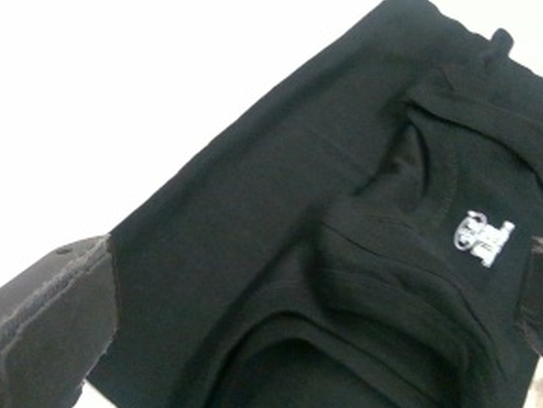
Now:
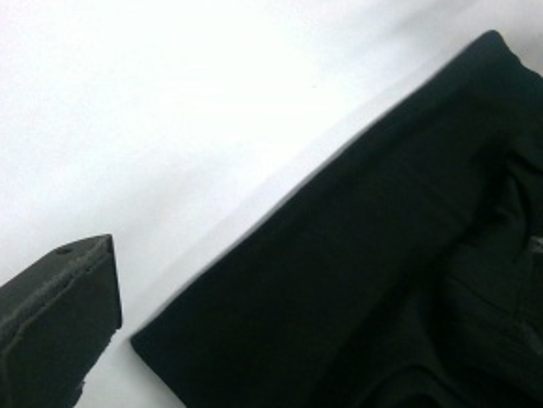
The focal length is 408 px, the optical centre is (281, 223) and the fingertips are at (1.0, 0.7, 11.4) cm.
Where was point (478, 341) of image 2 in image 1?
[346, 284]
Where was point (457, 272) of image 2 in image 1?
[330, 221]
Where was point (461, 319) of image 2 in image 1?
[332, 265]
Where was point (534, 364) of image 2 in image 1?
[401, 300]
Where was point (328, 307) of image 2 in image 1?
[219, 267]
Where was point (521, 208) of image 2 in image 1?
[420, 156]
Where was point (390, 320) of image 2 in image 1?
[273, 274]
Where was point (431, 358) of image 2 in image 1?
[307, 305]
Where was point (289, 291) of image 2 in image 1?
[180, 255]
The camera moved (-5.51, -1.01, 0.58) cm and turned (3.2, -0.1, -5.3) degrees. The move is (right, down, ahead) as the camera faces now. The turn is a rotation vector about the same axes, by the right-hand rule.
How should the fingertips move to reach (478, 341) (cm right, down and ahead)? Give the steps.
Match in image 1: (346, 284)
Lens distortion: small
With the camera's turn undone = (346, 284) rotated by (-3.2, 0.1, 5.3) degrees = (340, 313)
Disparity in x = 340 − 478 = -138 px
Pixels from centre = 340 − 281 = 59 px
Depth = (focal length × move right − pixels from centre × move ahead) / disparity = (408 × (-5.51) − 59 × 0.58) / (-138) = (-2248.08 − 34.22) / (-138) = -2282.3 / (-138) = 16.5 cm
Right of the camera = (x − centre x) × depth / focal length = (478 − 281) × 16.5 / 408 = 8.0 cm
Down from the camera = (y − centre y) × depth / focal length = (341 − 223) × 16.5 / 408 = 4.8 cm
Offset = (right, down, depth) − fingertips = (8.0, 4.8, 16.5) − (1.0, 0.7, 11.4) = (7.0, 4.1, 5.1) cm
Is that point where the fingertips would close? no
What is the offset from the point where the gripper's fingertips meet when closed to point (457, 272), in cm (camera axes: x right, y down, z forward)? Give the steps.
Match in image 1: (330, 221)
Lens distortion: small
With the camera's turn undone = (330, 221) rotated by (-3.2, 0.1, 5.3) degrees = (330, 248)
Disparity in x = 330 − 457 = -127 px
Pixels from centre = 330 − 281 = 49 px
Depth = (focal length × move right − pixels from centre × move ahead) / disparity = (408 × (-5.51) − 49 × 0.58) / (-127) = (-2248.08 − 28.42) / (-127) = -2276.5 / (-127) = 17.9 cm
Right of the camera = (x − centre x) × depth / focal length = (457 − 281) × 17.9 / 408 = 7.7 cm
Down from the camera = (y − centre y) × depth / focal length = (272 − 223) × 17.9 / 408 = 2.1 cm
Offset = (right, down, depth) − fingertips = (7.7, 2.1, 17.9) − (1.0, 0.7, 11.4) = (6.7, 1.4, 6.5) cm
Is that point where the fingertips would close? no
